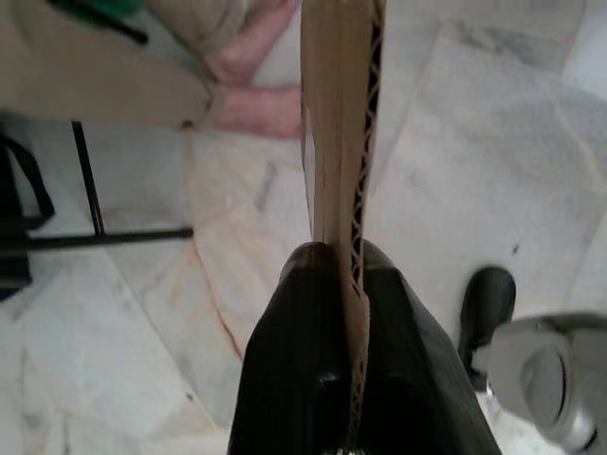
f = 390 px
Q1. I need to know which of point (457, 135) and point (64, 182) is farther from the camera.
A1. Point (64, 182).

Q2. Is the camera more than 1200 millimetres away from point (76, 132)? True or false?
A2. False.

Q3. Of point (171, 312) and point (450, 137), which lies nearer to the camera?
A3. Point (450, 137).

